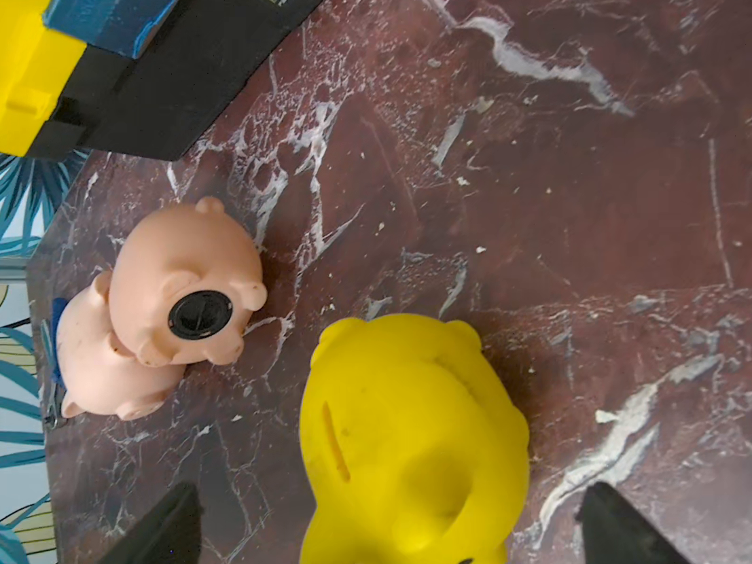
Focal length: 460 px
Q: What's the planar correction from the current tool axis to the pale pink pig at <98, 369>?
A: 0.236 metres left / 0.163 metres down
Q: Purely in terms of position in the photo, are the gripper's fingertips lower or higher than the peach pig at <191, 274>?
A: lower
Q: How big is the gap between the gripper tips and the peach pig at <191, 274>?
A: 0.244 metres
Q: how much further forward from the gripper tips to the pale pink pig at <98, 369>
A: 0.227 metres
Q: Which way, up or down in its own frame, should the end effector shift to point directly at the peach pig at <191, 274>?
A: down
